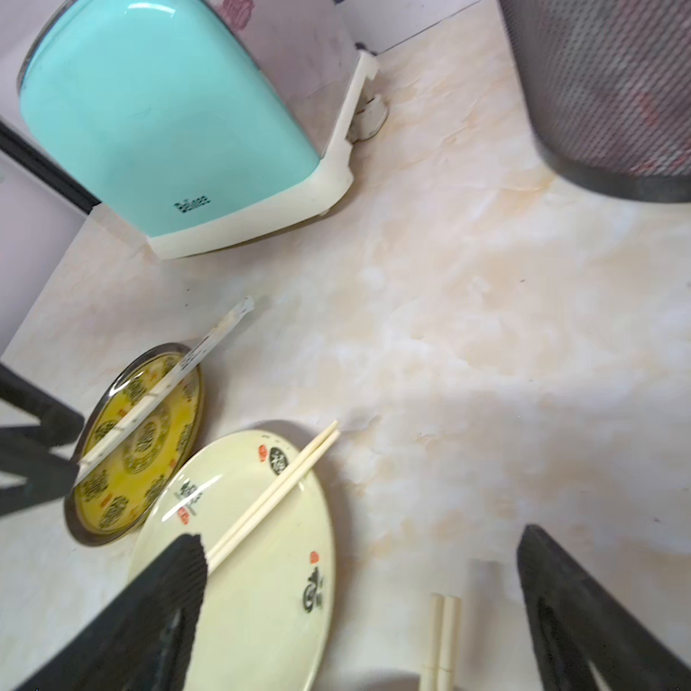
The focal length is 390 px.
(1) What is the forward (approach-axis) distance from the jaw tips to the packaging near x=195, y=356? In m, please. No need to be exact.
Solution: 0.20 m.
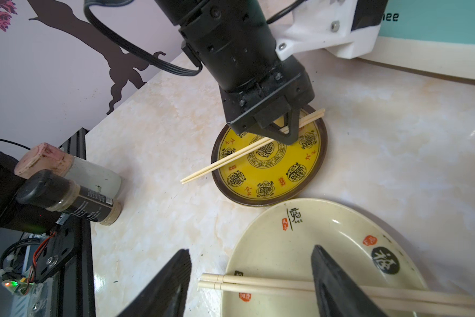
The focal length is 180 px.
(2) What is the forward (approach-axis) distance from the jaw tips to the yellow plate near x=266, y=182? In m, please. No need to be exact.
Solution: 0.12 m.
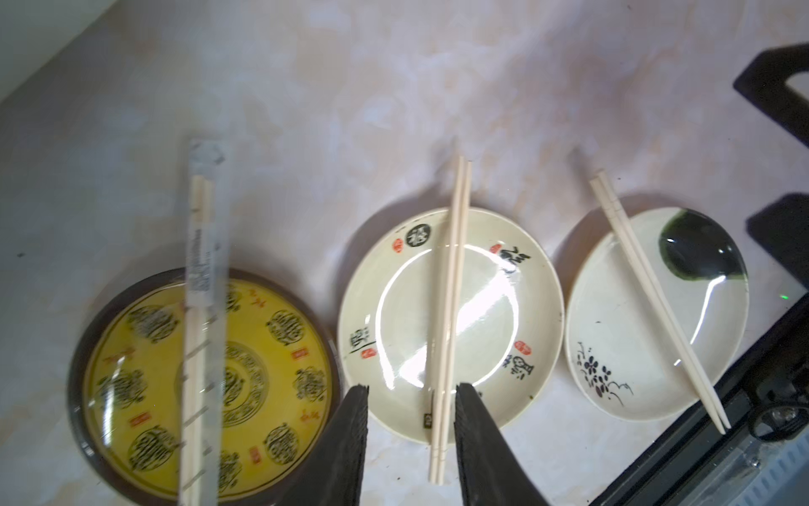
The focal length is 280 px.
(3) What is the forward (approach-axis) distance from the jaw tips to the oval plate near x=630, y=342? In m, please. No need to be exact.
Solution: 0.10 m.
